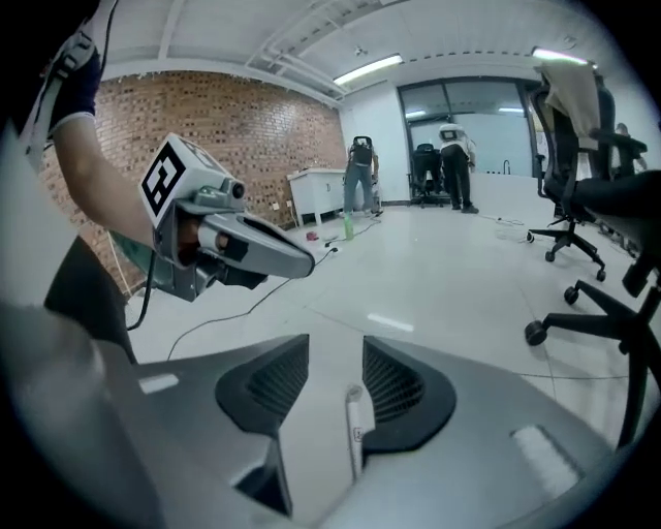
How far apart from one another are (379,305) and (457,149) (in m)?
2.445

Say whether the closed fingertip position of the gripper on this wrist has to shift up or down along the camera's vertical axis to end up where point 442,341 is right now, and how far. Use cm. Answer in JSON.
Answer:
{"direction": "down", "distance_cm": 16.8}

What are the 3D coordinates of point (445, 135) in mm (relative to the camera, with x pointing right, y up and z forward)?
(1584, 1747, 1577)

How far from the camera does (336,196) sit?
94.42 inches

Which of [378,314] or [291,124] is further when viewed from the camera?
[291,124]

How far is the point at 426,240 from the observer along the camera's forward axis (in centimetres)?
103.1

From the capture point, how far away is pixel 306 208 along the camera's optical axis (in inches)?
87.24

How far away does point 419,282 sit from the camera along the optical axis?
59.4 centimetres

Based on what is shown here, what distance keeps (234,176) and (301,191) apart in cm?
91.7

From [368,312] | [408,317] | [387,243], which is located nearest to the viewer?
[408,317]

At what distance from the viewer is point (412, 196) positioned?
2.813 meters

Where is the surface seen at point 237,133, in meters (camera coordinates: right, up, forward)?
(-1.205, 1.546, 1.427)

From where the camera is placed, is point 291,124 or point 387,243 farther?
point 291,124

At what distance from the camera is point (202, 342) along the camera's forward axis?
16.77 inches

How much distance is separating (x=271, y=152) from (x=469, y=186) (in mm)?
2832

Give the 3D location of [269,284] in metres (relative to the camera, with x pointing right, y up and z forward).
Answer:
(-0.343, -0.138, 0.776)

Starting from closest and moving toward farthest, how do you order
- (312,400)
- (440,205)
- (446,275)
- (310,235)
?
(312,400), (446,275), (310,235), (440,205)

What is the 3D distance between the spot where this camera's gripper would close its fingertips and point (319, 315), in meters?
0.438

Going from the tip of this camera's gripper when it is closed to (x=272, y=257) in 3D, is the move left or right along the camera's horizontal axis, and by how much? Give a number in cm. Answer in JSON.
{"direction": "left", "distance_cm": 4.5}

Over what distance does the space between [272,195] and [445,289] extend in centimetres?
220.3

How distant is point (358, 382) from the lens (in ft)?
0.947

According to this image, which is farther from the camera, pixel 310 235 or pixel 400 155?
pixel 400 155

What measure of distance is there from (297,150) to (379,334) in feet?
9.068

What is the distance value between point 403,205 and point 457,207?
1165 mm

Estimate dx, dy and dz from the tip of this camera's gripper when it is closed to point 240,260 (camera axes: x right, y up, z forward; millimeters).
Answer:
(-71, 51, 11)

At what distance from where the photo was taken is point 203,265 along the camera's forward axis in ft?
0.433

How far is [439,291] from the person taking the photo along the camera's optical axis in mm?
516
